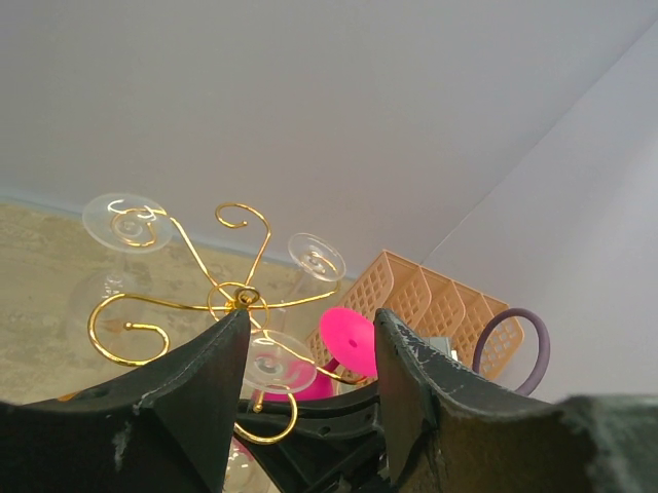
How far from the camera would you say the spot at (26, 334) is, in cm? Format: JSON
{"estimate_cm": 54}
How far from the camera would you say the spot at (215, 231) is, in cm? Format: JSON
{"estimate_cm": 87}
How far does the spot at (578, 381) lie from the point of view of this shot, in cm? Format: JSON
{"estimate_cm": 77}
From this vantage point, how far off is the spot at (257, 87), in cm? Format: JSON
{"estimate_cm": 67}
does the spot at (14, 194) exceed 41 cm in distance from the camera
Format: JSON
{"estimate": true}
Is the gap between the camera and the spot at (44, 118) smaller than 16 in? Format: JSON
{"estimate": false}
